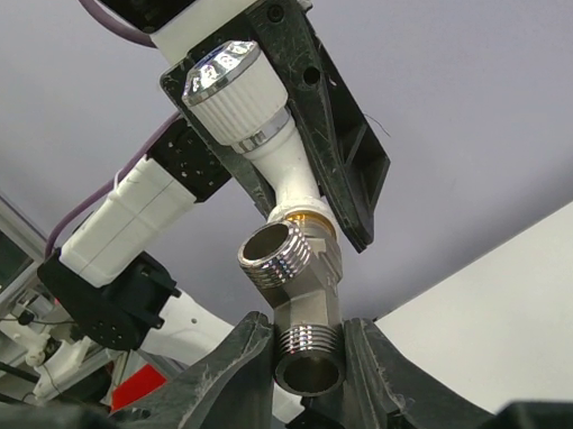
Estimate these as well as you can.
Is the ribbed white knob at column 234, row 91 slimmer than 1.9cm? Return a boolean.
False
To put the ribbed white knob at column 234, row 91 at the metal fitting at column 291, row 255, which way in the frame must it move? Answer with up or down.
down
